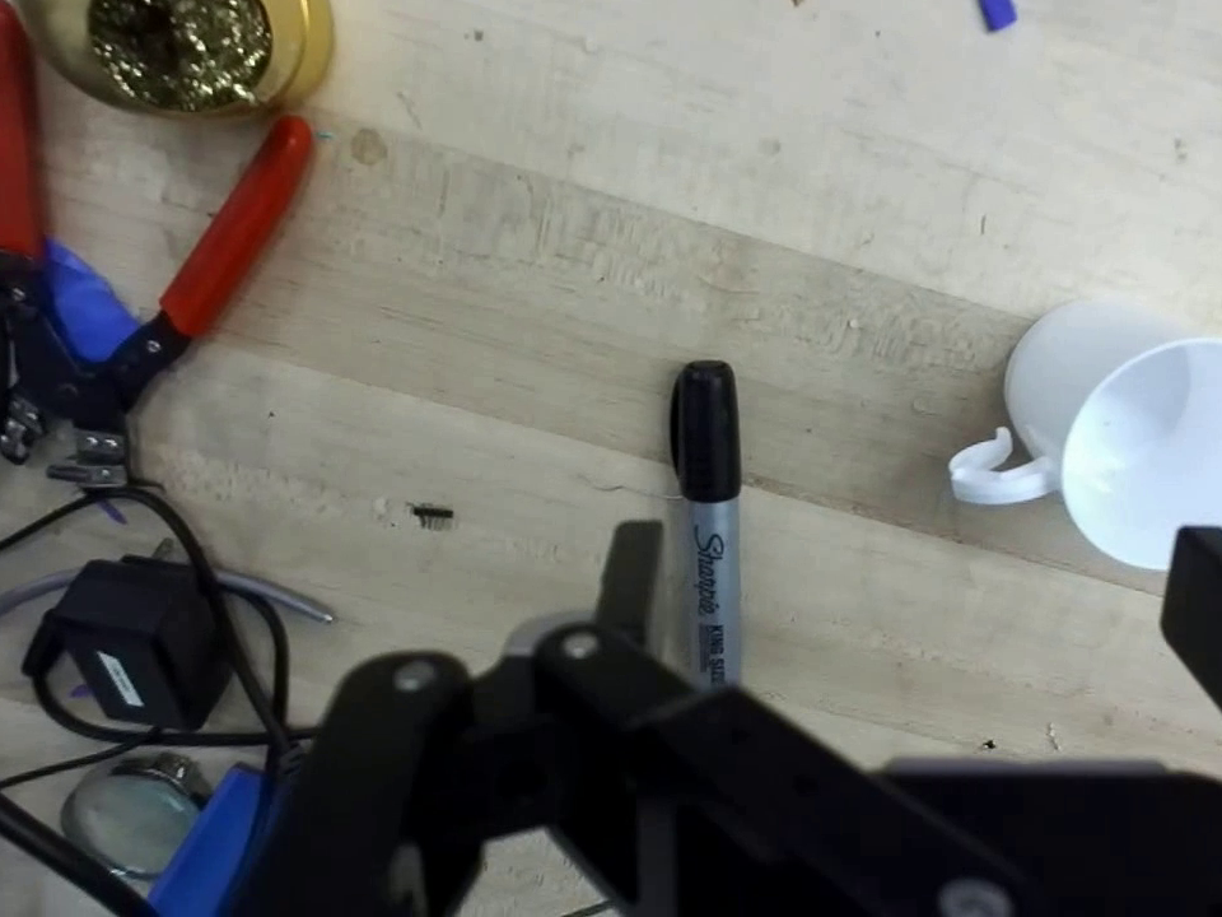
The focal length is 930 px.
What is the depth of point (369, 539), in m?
0.375
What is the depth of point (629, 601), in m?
0.128
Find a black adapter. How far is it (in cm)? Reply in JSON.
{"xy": [130, 622], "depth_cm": 33.2}
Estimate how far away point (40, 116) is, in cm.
31.7
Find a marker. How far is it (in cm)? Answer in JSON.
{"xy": [707, 386], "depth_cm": 33.0}
